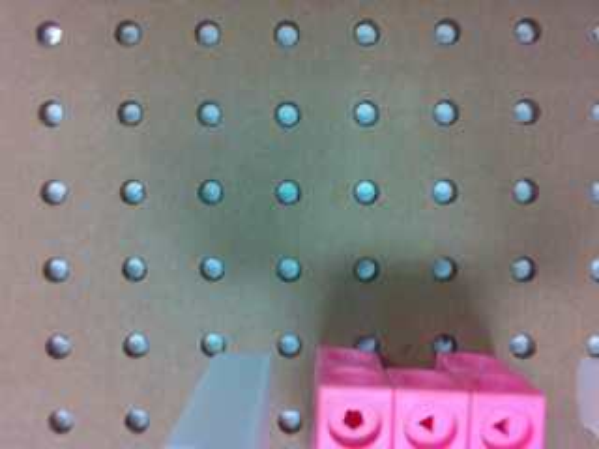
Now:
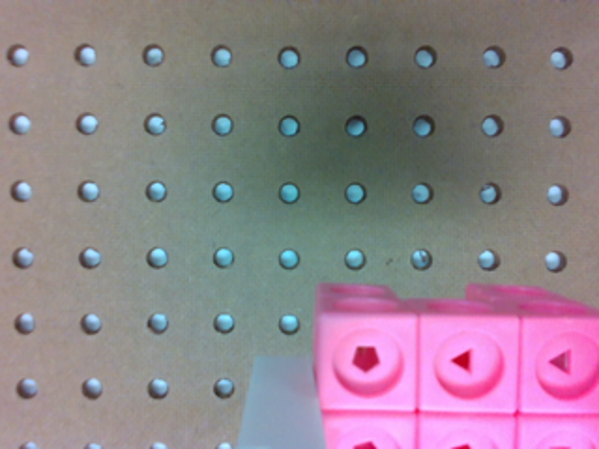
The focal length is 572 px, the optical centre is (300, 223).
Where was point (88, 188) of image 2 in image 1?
[56, 265]
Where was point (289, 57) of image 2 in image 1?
[287, 113]
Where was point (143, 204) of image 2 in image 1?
[119, 284]
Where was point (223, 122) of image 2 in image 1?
[212, 188]
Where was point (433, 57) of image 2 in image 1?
[455, 112]
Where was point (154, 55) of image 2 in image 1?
[130, 111]
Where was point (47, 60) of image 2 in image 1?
[7, 120]
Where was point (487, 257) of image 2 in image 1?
[520, 342]
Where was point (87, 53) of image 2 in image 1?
[53, 110]
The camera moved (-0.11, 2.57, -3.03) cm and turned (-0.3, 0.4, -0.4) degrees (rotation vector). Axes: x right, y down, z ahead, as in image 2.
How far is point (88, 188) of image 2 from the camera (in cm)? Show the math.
Same point in image 1: (56, 265)
Lens distortion: small
Corrected for the turn = (56, 265) rotated by (0.3, -0.4, 0.4) degrees = (51, 260)
Parallax in y = 260 - 188 = 72 px
Pixels from centre = 260 - 223 = 37 px
Depth = (focal length * move down - pixels from centre * move ahead) / parallax = (572 * 2.57 - 37 * (-3.03)) / 72 = (1470.04 - (-112.11)) / 72 = 1582.15 / 72 = 22.0 cm
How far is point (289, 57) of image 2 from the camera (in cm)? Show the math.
Same point in image 1: (287, 113)
Lens distortion: small
Corrected for the turn = (287, 113) rotated by (0.3, -0.4, 0.4) degrees = (284, 110)
Parallax in y = 110 - 57 = 53 px
Pixels from centre = 110 - 223 = -113 px
Depth = (focal length * move down - pixels from centre * move ahead) / parallax = (572 * 2.57 - (-113) * (-3.03)) / 53 = (1470.04 - 342.39) / 53 = 1127.65 / 53 = 21.3 cm
